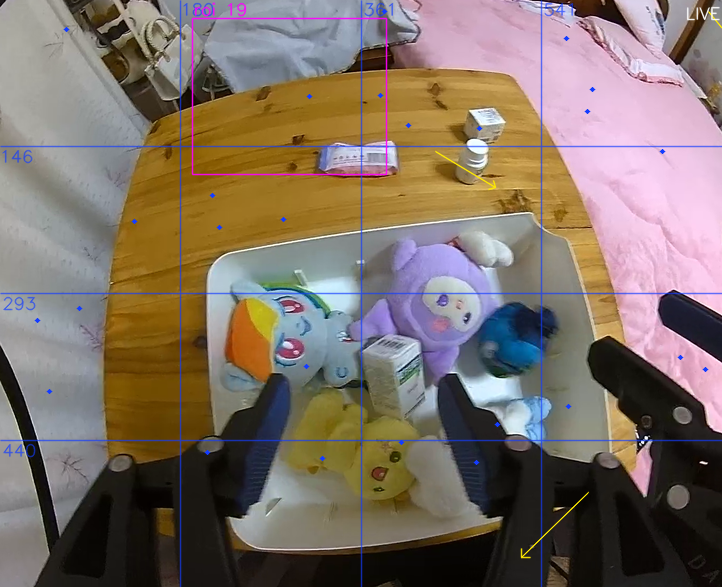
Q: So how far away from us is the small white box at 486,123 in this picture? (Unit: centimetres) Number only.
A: 34.1
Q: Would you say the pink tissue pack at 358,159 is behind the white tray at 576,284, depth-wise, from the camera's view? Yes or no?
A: yes
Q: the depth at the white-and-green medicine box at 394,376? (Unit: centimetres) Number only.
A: 23.9
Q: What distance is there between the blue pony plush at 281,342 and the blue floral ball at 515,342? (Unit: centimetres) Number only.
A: 18.4
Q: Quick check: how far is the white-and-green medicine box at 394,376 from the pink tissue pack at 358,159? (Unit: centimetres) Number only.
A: 24.5
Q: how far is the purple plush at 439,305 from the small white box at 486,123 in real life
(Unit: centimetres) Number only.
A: 25.9
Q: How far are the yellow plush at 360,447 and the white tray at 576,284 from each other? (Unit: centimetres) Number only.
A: 22.5
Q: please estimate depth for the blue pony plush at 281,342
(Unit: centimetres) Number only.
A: 24.1
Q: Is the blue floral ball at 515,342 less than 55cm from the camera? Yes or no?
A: yes
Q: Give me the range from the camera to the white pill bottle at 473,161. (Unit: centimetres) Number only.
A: 32.0
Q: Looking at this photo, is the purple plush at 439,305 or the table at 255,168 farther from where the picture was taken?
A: table
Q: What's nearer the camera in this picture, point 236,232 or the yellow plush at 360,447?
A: yellow plush at 360,447
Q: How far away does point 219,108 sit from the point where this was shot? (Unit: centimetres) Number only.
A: 43.0
